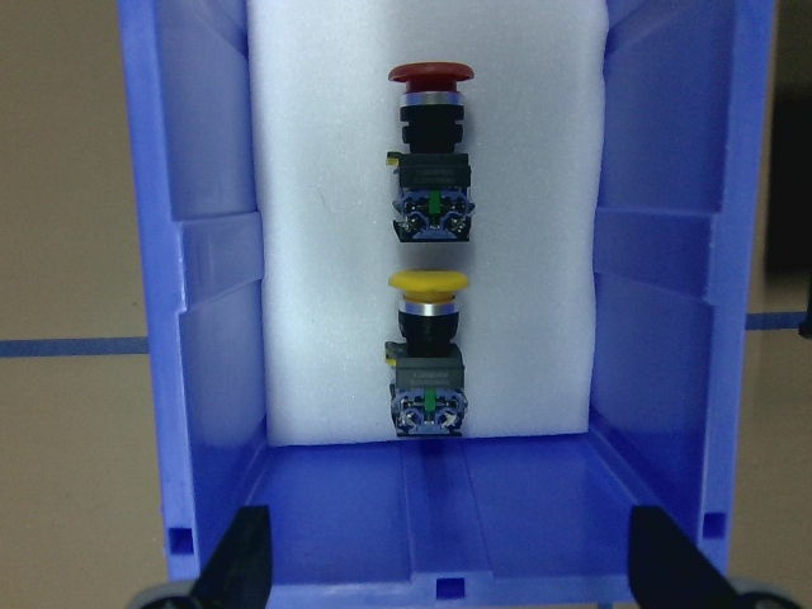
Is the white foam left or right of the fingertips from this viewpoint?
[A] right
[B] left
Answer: [B] left
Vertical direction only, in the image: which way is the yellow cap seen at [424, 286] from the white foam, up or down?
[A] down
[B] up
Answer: [A] down
